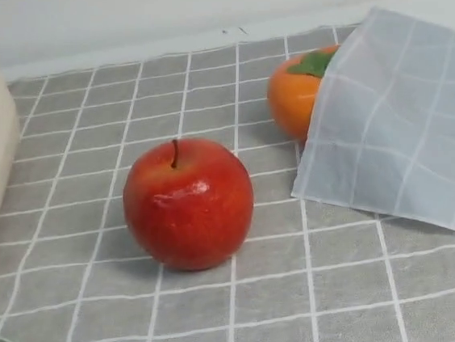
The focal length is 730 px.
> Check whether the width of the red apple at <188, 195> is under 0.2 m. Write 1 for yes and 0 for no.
1
